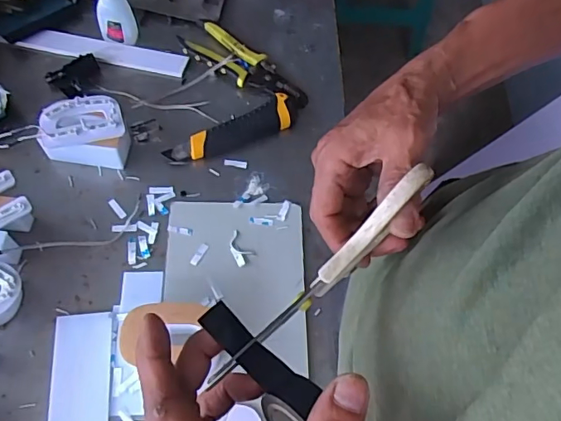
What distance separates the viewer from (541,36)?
0.359 metres

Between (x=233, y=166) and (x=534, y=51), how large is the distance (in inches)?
12.46

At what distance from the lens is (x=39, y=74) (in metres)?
0.600

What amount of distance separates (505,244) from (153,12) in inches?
21.69

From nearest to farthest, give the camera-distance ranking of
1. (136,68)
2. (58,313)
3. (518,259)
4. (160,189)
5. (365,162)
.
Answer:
(518,259) → (365,162) → (58,313) → (160,189) → (136,68)

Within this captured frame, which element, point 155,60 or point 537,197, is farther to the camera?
point 155,60

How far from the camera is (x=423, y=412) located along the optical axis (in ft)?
0.879

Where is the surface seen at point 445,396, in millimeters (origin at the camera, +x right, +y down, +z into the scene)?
(86, 97, 261)

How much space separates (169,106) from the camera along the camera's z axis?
0.590 metres

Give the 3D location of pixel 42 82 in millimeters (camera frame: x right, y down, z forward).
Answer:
(-280, -151, 588)

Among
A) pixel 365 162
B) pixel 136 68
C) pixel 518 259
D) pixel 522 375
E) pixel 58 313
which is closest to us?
pixel 522 375

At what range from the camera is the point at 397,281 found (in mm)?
321

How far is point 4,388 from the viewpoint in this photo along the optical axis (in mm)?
446

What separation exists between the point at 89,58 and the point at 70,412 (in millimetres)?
401

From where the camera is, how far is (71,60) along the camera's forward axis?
60.4 centimetres

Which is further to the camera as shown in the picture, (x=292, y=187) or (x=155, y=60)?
(x=155, y=60)

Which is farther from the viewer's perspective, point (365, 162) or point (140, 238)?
point (140, 238)

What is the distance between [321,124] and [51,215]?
318 mm

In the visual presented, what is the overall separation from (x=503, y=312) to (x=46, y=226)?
1.453 feet

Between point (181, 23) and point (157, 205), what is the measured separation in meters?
0.262

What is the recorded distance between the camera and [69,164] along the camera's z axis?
0.546 m

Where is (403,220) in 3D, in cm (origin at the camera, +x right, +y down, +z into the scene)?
(7.1, 0.6, 28.9)

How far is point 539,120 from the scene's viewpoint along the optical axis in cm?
101.8
